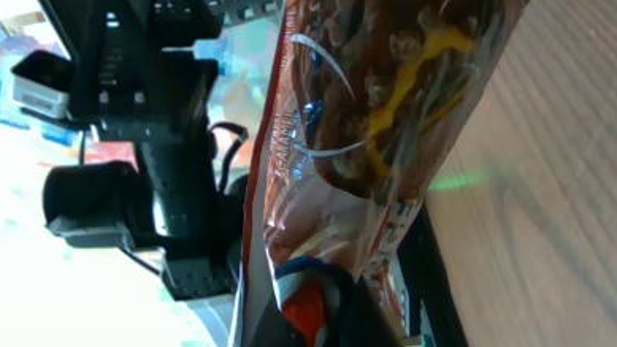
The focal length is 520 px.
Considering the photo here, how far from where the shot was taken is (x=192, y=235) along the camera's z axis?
1.350 feet

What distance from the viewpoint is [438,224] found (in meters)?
0.355

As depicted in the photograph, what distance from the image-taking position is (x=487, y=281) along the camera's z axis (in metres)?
0.258

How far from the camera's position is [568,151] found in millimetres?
148

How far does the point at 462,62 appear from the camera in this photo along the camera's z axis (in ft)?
0.270

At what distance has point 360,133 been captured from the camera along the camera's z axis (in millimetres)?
82

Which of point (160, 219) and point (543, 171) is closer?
point (543, 171)

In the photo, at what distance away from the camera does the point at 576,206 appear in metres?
0.151

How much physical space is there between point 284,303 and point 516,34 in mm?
134

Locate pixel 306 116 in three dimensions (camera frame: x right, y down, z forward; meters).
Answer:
(0.000, -0.009, 0.083)

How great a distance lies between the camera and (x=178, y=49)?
0.390 metres

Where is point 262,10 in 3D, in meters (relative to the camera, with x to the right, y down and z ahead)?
(-0.040, -0.144, 0.444)

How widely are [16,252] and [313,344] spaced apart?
5.901 ft

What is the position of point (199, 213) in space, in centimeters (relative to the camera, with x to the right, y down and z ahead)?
(-8.4, 3.0, 40.1)

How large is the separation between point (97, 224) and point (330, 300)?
1.158 ft

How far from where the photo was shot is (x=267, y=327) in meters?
0.076

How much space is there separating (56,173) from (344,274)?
14.49 inches

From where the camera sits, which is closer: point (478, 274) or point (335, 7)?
point (335, 7)

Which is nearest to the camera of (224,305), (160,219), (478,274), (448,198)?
(478,274)

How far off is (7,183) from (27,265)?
0.320m

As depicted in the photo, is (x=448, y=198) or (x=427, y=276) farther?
(x=427, y=276)

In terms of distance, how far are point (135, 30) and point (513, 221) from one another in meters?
0.217

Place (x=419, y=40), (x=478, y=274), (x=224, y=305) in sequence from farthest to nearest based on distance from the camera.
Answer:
(x=224, y=305) → (x=478, y=274) → (x=419, y=40)
